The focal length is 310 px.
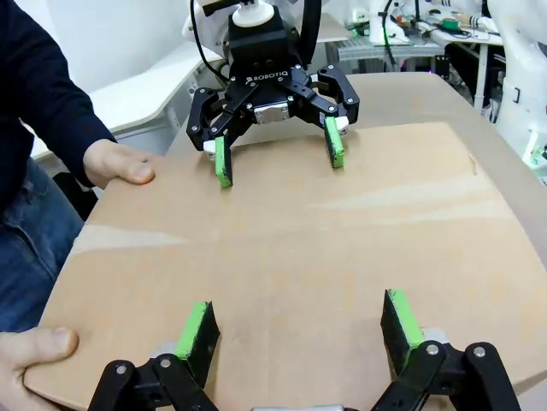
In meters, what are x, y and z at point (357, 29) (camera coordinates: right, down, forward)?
(0.527, -1.131, 1.675)

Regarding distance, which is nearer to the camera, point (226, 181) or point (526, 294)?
point (526, 294)

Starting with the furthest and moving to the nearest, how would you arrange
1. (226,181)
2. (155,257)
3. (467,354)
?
(226,181)
(155,257)
(467,354)

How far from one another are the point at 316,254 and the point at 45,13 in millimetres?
1771

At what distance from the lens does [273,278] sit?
0.581 ft

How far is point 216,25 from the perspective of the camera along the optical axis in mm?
266

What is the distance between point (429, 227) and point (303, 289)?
0.091 meters

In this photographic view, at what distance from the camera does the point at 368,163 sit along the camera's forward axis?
245 millimetres

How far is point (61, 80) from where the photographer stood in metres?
0.304

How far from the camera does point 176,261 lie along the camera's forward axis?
0.201 meters

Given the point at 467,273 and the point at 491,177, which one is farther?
the point at 491,177

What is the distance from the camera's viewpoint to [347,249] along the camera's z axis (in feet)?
0.602

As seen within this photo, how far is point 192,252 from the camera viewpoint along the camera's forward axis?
0.675 ft

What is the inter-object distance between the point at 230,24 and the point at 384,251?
0.767 feet

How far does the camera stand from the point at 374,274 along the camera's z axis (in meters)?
0.166

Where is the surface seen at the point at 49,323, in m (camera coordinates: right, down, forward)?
(-0.161, 0.081, 0.171)

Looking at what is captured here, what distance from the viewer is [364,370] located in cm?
12.0

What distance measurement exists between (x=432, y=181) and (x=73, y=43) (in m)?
1.813

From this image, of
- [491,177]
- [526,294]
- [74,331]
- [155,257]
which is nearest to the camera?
[526,294]

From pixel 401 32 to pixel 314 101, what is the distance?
4.965ft

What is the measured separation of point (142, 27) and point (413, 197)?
237.2 cm

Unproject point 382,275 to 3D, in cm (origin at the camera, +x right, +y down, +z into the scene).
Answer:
(6.1, 3.6, 16.4)

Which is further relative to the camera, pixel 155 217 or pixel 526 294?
pixel 155 217
